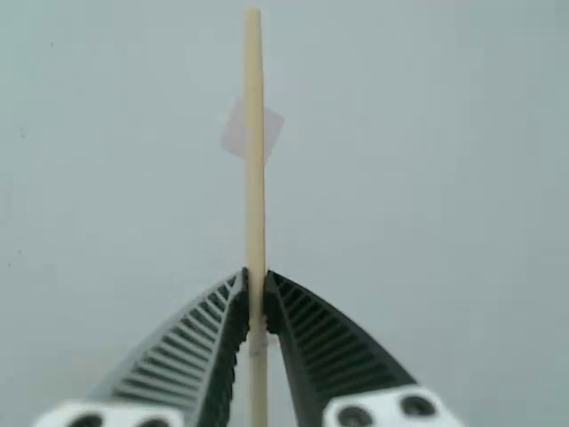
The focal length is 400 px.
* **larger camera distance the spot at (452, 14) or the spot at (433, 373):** The spot at (433, 373)
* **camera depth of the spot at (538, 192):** 61.1 centimetres
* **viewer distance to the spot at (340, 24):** 42.1 centimetres
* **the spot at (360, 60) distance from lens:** 44.3 centimetres
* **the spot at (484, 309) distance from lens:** 63.5 centimetres
